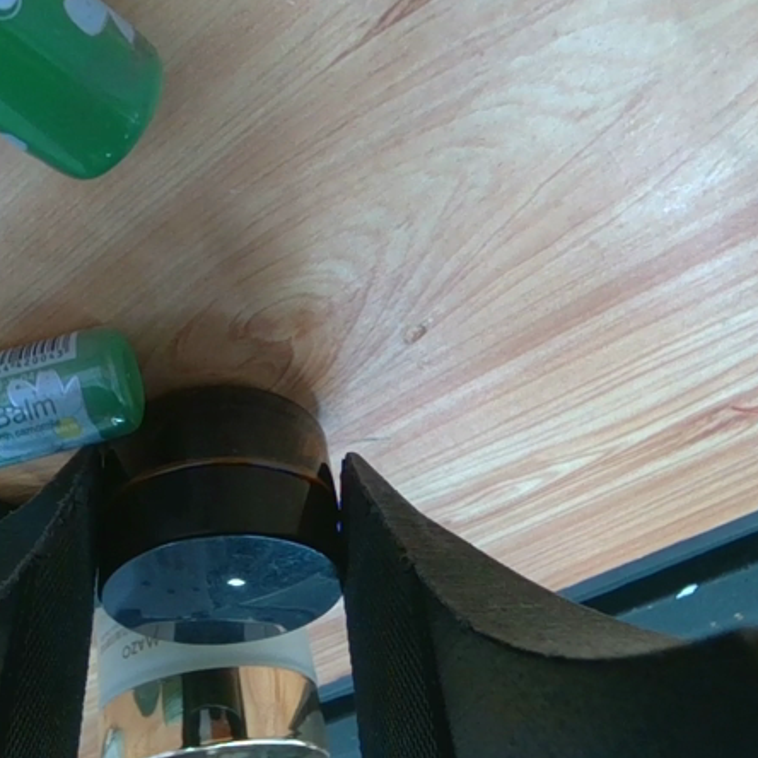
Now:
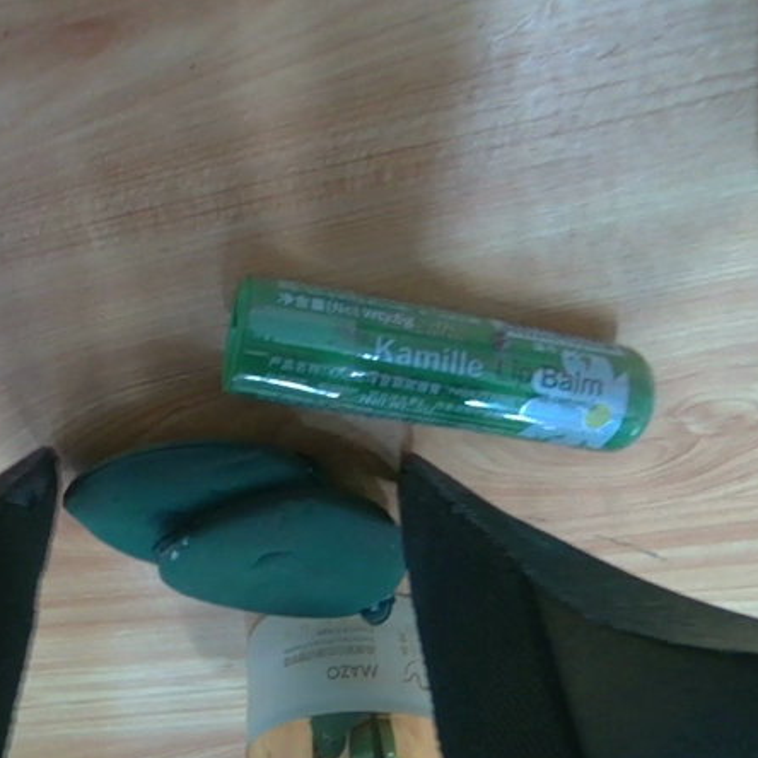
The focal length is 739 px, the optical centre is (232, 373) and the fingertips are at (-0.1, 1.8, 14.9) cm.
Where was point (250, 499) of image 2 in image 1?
out of view
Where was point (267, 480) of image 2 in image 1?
out of view
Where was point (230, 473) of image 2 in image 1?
out of view
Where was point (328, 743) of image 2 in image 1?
[145, 702]
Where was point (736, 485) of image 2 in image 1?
[378, 359]
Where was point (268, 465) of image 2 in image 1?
out of view
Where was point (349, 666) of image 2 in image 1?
[136, 643]
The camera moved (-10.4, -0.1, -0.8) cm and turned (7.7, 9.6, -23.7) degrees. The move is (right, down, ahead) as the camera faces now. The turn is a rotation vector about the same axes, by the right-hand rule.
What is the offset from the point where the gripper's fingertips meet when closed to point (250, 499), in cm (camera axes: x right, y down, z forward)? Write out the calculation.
Match in image 1: out of view, so can't triangulate
Depth ≈ 14.0 cm
Right of the camera = (x - centre x) × depth / focal length = (250 - 232) × 14.0 / 739 = 0.3 cm
Down from the camera = (y - centre y) × depth / focal length = (499 - 373) × 14.0 / 739 = 2.4 cm
Offset = (right, down, depth) - fingertips = (0.3, 2.4, 14.0) - (-0.1, 1.8, 14.9) = (0.4, 0.6, -0.9) cm
Between the fingers? yes
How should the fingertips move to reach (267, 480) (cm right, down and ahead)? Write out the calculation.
Match in image 1: out of view, so can't triangulate
Depth ≈ 13.8 cm
Right of the camera = (x - centre x) × depth / focal length = (267 - 232) × 13.8 / 739 = 0.7 cm
Down from the camera = (y - centre y) × depth / focal length = (480 - 373) × 13.8 / 739 = 2.0 cm
Offset = (right, down, depth) - fingertips = (0.7, 2.0, 13.8) - (-0.1, 1.8, 14.9) = (0.8, 0.2, -1.1) cm
Between the fingers? yes
